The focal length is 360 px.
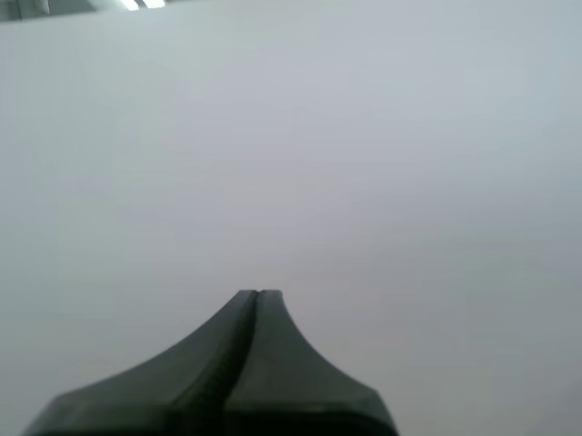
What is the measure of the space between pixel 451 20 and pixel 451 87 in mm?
75

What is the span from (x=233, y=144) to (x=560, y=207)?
372 millimetres

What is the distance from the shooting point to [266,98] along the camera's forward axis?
0.393 metres

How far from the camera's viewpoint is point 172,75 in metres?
0.396

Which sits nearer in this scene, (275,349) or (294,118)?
(275,349)

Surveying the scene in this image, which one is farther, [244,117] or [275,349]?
[244,117]

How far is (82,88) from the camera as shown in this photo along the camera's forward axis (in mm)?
399

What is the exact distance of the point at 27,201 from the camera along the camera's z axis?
403mm

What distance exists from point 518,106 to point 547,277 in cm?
19.6

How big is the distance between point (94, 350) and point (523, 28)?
0.607 meters

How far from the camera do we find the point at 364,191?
0.391 meters

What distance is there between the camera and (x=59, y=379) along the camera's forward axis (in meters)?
0.412

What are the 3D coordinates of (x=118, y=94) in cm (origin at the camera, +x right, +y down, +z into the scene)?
(-20.3, -13.9, 39.8)

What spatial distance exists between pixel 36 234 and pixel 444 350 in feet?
1.604

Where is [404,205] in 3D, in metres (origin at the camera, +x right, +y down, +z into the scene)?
(0.118, -0.013, 0.392)

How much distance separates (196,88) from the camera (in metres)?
0.395

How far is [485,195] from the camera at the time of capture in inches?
15.38

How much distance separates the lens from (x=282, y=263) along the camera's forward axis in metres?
0.398

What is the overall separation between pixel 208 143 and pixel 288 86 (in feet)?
0.357

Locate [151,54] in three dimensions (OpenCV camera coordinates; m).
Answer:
(-0.165, -0.185, 0.396)

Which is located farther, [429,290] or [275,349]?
[429,290]
